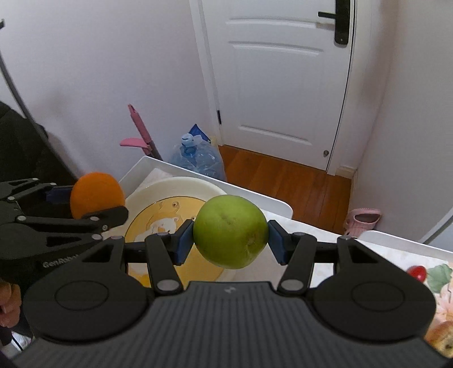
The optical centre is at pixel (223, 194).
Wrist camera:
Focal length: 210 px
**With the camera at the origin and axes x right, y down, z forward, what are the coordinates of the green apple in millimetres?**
(1, 32, 113)

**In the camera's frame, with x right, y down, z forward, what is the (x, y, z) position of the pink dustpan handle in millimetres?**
(-220, -112, 477)

